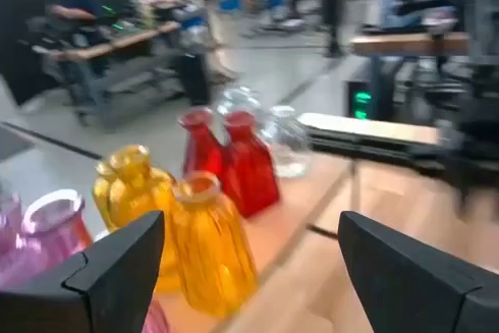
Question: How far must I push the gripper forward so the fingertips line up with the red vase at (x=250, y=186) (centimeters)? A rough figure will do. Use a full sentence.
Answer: Measured along the approach axis, the fingertips are short of the red vase at (x=250, y=186) by 23 cm.

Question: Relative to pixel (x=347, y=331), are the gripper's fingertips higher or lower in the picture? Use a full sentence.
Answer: The gripper's fingertips are higher in the picture.

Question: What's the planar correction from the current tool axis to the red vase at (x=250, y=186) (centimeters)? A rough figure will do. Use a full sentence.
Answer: The alignment correction needed for the red vase at (x=250, y=186) in the tool frame is 1 cm to the right and 8 cm down.

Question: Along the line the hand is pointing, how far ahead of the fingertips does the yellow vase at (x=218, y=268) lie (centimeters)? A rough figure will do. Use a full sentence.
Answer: The along-axis distance from the fingertips to the yellow vase at (x=218, y=268) works out to 11 cm.

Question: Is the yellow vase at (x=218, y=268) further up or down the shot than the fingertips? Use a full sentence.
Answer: The yellow vase at (x=218, y=268) is further down in the shot.

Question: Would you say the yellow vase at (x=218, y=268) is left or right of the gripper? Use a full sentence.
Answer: Horizontally, the yellow vase at (x=218, y=268) is offset from the gripper to the left.

